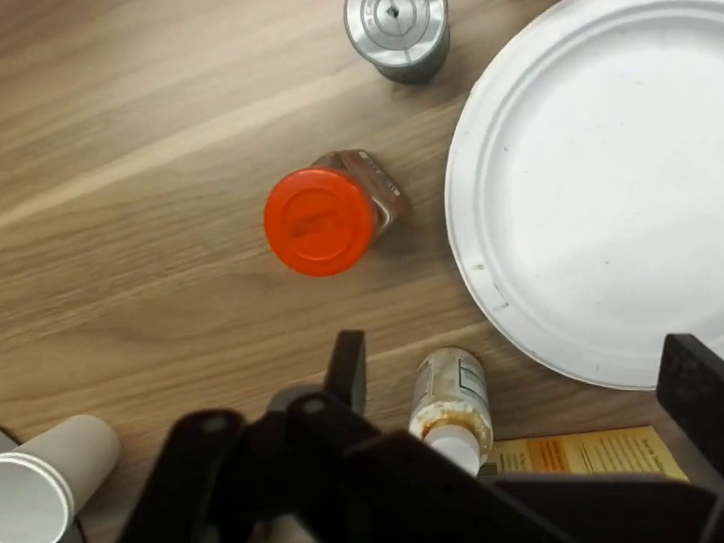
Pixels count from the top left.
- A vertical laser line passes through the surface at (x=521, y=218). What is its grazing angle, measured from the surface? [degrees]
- 86 deg
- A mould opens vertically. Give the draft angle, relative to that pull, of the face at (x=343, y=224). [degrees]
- 88 deg
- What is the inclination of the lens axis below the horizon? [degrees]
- 74 deg
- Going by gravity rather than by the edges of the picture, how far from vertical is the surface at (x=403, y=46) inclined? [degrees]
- 83 deg
